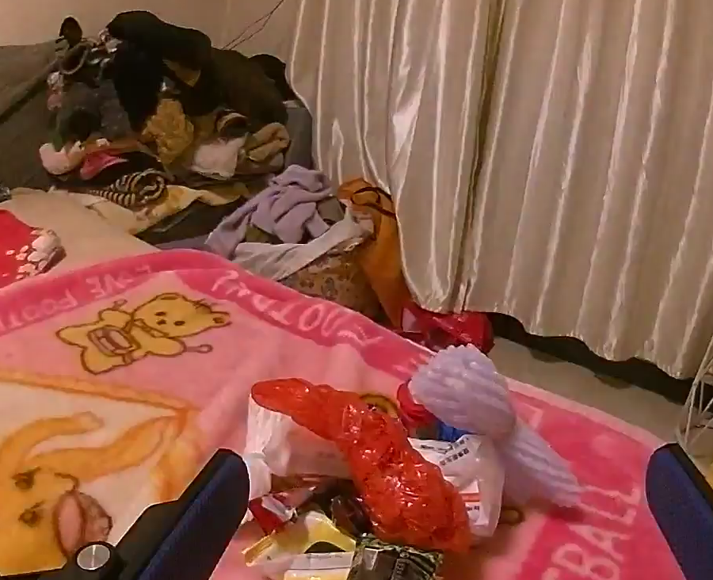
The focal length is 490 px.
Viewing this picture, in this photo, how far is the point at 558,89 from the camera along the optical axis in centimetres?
131.1

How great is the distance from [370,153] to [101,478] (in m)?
1.62

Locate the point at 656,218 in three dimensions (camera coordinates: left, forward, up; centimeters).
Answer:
(-86.8, 122.9, 22.7)

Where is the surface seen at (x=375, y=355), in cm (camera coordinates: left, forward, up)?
(-1.9, 51.7, -6.9)

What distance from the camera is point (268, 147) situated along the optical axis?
1849 mm

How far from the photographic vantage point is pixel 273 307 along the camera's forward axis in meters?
0.64

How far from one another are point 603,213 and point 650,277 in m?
0.24

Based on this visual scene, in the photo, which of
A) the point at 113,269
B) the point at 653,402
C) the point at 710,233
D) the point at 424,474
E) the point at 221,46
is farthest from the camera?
the point at 221,46

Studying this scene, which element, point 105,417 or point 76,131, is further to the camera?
point 76,131

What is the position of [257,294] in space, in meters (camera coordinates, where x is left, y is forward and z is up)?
(0.138, 0.672, -0.005)

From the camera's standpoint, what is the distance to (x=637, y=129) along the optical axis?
1188 mm

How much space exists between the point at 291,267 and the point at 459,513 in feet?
4.29

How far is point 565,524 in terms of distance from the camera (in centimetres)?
29.9

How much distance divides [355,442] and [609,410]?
1325mm

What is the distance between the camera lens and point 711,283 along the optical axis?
45.32 inches

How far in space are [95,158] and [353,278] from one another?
1.01 meters

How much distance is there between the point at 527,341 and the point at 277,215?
0.97m

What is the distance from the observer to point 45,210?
1315 mm

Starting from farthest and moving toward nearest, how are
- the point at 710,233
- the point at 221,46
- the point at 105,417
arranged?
the point at 221,46 → the point at 710,233 → the point at 105,417

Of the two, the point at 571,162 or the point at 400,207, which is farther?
the point at 400,207

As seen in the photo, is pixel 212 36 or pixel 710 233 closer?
pixel 710 233

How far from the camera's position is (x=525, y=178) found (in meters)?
1.46

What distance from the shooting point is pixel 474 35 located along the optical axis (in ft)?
4.46
